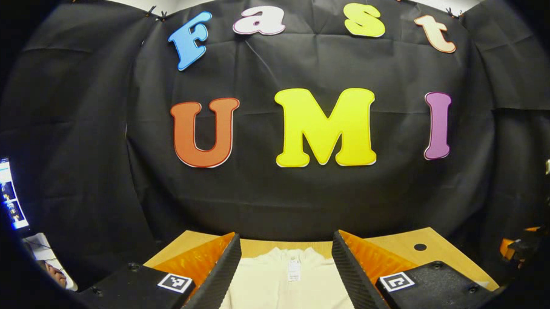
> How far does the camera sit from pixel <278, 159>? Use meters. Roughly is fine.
0.64 meters.
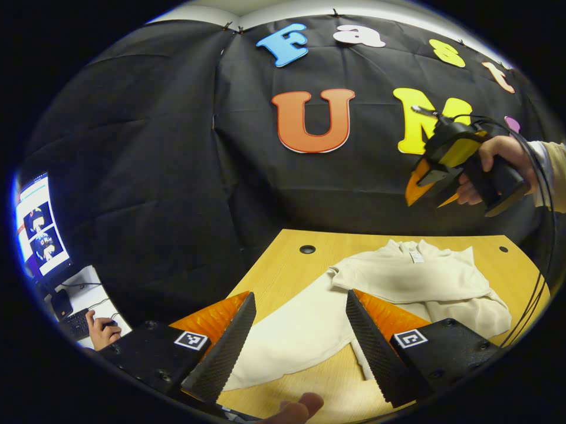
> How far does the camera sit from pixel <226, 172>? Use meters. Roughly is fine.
0.75 meters.
